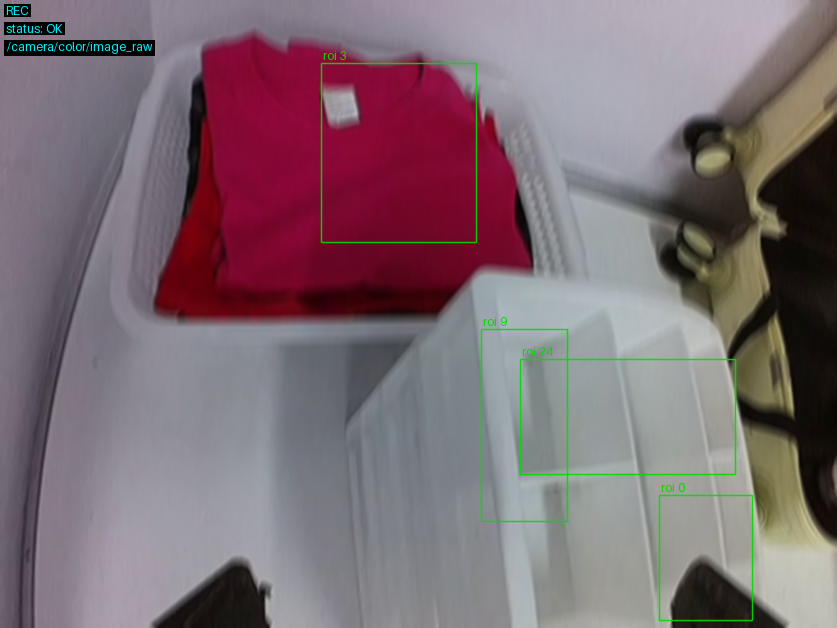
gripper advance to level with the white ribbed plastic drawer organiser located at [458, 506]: 70 millimetres
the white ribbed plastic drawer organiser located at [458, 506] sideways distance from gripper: left 5 millimetres
